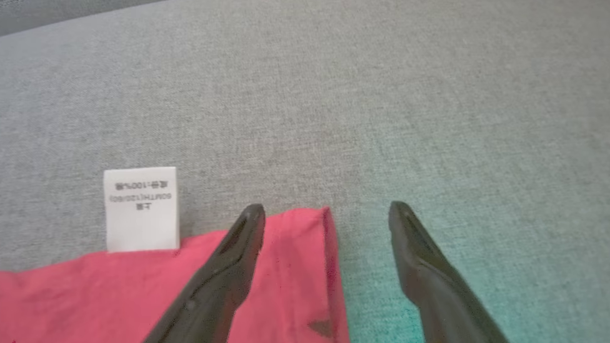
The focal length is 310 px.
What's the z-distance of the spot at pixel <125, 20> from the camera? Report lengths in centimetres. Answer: Approximately 22.8 cm
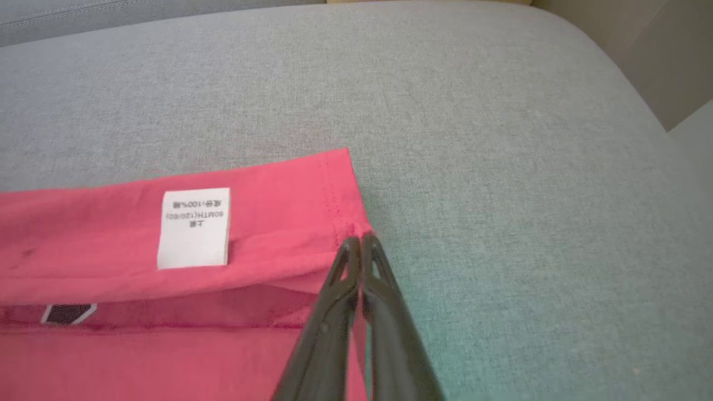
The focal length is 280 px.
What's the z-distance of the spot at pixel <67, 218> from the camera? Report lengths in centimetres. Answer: Approximately 12.4 cm
